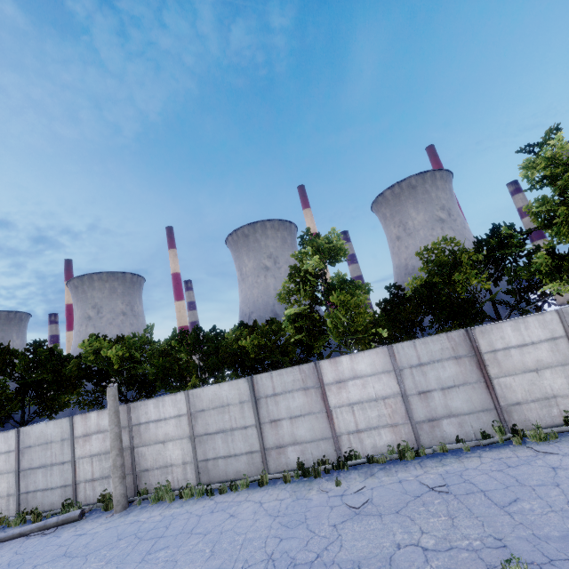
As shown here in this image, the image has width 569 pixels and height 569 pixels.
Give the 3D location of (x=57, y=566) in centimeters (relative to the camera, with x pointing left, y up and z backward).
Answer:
(648, -805, -812)

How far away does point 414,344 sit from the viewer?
35.7 feet

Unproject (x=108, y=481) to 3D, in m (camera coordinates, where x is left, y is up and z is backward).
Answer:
(7.61, -8.49, -12.27)

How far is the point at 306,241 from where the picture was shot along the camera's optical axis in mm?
16047

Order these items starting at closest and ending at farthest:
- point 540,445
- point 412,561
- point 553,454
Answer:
1. point 412,561
2. point 553,454
3. point 540,445

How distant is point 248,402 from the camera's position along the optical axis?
460 inches

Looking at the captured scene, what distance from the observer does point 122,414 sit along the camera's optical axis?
12.7 m

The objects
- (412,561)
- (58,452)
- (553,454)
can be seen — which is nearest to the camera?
(412,561)

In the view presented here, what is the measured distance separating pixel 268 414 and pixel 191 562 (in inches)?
201

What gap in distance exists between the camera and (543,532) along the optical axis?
17.9ft

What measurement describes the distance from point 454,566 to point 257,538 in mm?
4572

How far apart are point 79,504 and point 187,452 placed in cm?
485

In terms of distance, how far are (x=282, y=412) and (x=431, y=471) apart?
539 centimetres

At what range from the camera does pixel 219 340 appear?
17.9 metres

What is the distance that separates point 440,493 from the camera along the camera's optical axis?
7.39m

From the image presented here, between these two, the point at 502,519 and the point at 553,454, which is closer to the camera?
the point at 502,519

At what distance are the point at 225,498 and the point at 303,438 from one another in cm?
337

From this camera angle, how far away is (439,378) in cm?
1048

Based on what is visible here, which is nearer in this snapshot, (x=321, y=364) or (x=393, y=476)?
(x=393, y=476)

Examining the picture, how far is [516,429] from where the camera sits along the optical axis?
9336mm

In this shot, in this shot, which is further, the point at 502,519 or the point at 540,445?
the point at 540,445

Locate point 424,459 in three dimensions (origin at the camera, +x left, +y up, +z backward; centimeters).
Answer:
(-465, -580, -945)

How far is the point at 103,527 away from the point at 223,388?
587 cm
